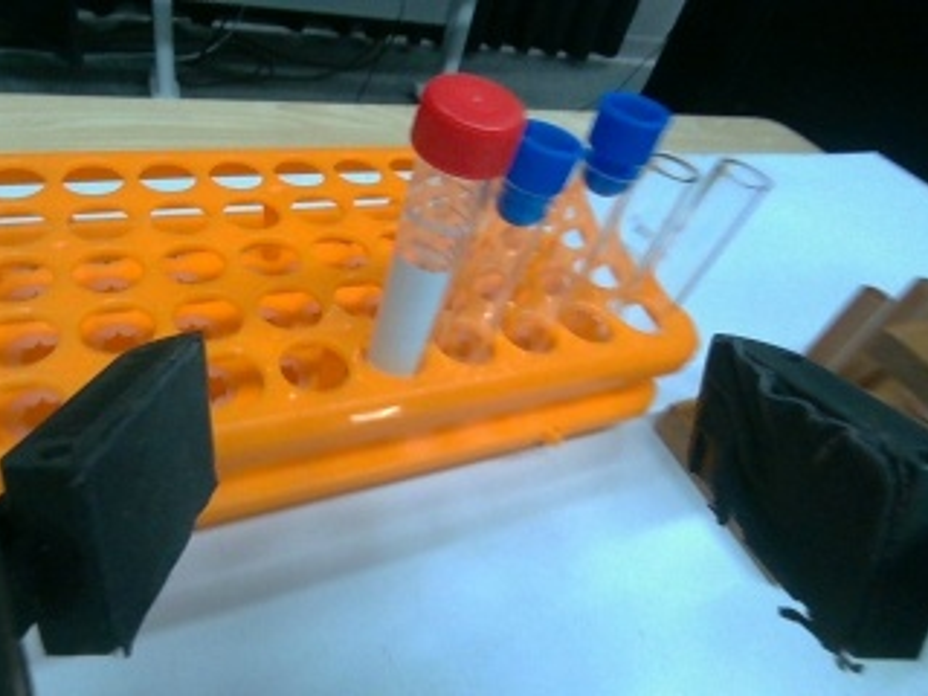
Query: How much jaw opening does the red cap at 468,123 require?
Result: 2.0 centimetres.
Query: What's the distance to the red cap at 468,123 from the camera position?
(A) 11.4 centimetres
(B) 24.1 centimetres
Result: (A) 11.4 centimetres
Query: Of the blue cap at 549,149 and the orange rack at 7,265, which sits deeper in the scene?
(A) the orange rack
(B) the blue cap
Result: (A) the orange rack
